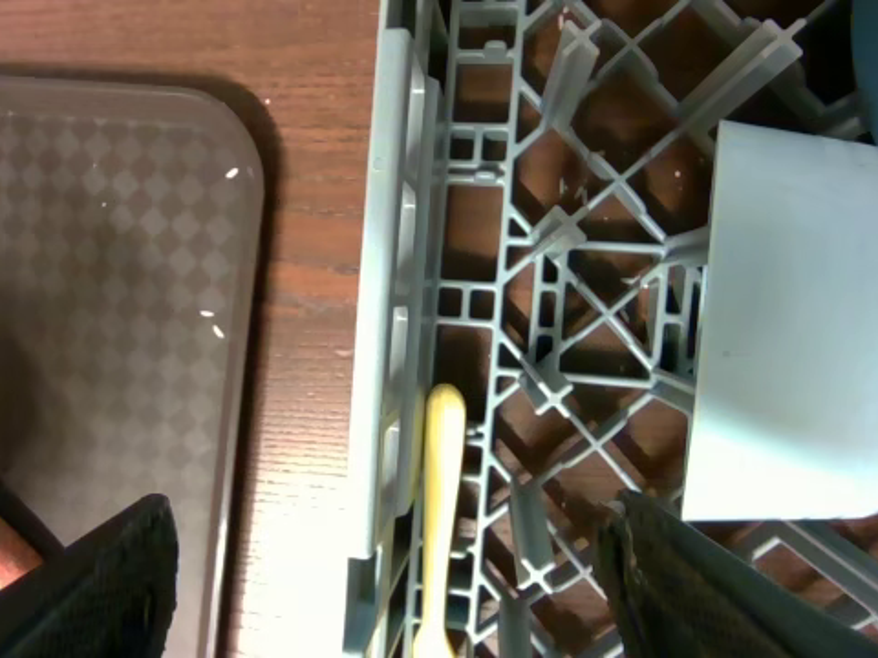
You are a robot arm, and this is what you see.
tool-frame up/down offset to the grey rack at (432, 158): 3.6 centimeters up
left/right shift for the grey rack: 1.8 centimeters to the right
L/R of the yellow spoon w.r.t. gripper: right
